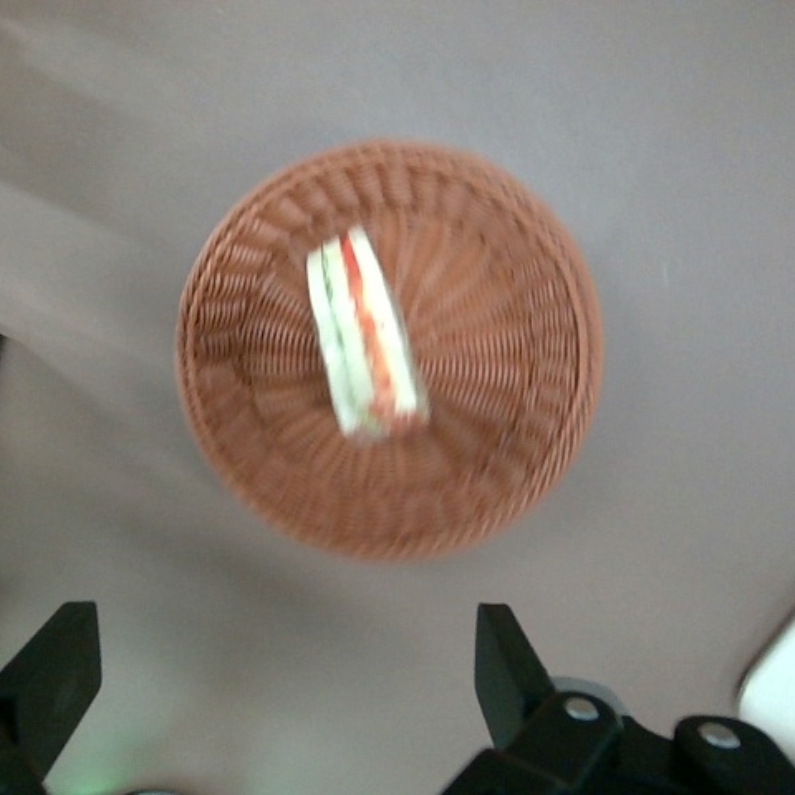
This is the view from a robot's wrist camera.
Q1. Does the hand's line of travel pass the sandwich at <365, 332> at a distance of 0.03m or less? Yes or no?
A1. No.

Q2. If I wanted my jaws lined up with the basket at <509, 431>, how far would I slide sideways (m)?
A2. Right: 0.141m.

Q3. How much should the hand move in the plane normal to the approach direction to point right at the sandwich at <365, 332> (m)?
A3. Right: 0.029m; up: 0.058m.

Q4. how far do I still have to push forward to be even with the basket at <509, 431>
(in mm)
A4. 321mm.

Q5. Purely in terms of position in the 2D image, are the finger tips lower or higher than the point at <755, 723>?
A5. Higher.

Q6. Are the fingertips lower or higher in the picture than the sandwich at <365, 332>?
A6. Lower.

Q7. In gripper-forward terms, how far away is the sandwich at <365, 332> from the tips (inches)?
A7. 9.7in.

